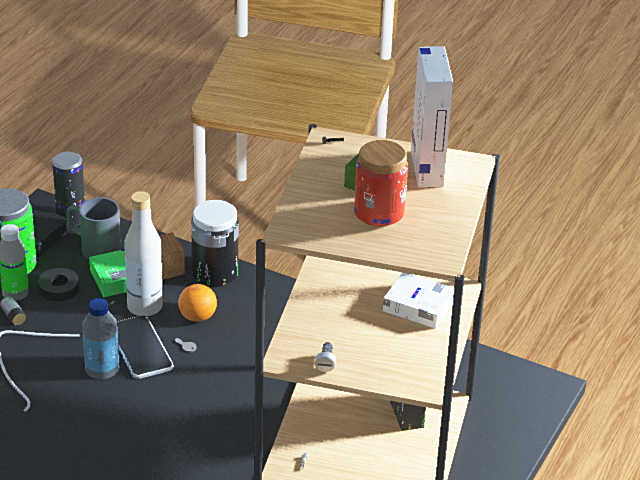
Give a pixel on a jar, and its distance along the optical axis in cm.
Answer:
(381,183), 242.0 cm

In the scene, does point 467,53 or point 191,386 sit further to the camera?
point 467,53

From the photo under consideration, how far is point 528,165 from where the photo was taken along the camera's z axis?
500.2cm

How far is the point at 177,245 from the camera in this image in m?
3.12

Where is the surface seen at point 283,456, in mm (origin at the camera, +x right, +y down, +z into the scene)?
(-57, 336, 2777)

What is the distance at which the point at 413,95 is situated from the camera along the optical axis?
5.27 m

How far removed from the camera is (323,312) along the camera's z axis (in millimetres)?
2689

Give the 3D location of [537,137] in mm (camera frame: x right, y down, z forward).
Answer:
(622, -293, 5113)

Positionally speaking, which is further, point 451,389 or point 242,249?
point 242,249

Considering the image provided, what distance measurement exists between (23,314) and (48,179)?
6.257ft

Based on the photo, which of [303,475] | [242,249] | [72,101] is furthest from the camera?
[72,101]

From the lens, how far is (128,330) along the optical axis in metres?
3.00

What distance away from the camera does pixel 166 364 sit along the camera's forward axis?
9.645ft

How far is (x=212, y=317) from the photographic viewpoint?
120.09 inches

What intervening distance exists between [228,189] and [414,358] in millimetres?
2309

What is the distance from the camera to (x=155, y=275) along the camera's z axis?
118.28 inches

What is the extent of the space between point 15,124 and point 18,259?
6.970 feet

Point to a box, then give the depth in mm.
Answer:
[109,272], 3090 mm

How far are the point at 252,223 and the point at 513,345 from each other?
805 millimetres
